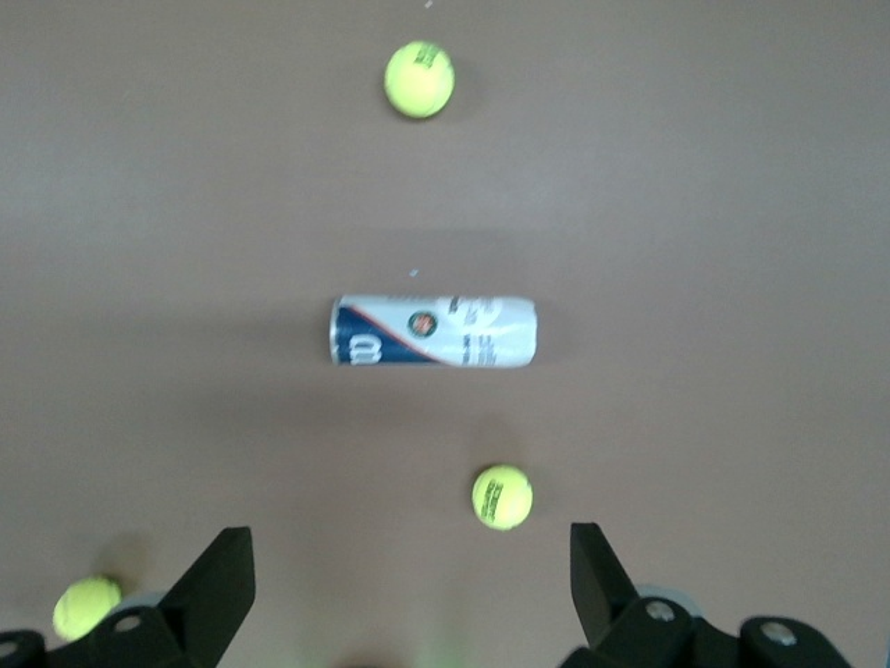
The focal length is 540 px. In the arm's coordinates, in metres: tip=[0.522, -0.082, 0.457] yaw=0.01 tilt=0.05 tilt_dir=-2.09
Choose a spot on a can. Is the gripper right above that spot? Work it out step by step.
Can: at (459, 330)
Spot straight below the gripper: (443, 334)
Error right in the image ≈ 0.017 m
Error up in the image ≈ 0.004 m
Image right, in the arm's axes = (cos(yaw), sin(yaw)) = (cos(0.01), sin(0.01)) = (1.000, 0.010)
Image up, in the arm's axes = (-sin(yaw), cos(yaw)) = (-0.010, 1.000)
Move = error right * image right + error up * image up = 0.017 * (1.000, 0.010) + 0.004 * (-0.010, 1.000) = (0.017, 0.004) m
Goal = tip + move = (0.522, -0.082) + (0.017, 0.004) = (0.539, -0.078) m
Distance to move = sqrt(0.017^2 + 0.004^2) = 0.017 m
Lined up (within 0.02 m)? 0.017 < 0.02, so yes
